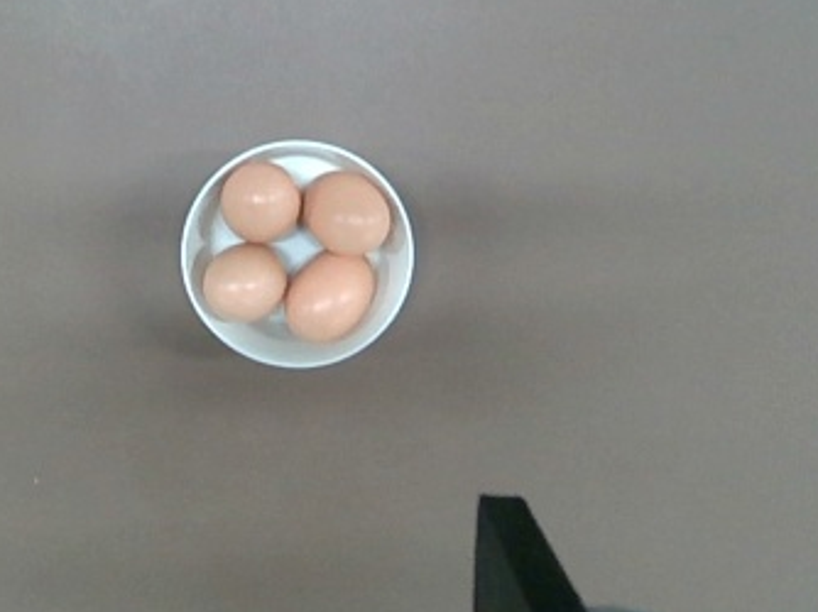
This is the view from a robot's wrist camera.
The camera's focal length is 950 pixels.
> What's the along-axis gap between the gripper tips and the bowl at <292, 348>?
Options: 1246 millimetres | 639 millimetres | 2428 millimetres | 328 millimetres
328 millimetres
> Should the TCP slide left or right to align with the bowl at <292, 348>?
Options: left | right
right
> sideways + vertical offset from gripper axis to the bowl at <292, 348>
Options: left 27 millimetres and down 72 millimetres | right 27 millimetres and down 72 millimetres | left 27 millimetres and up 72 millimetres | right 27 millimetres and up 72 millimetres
right 27 millimetres and down 72 millimetres
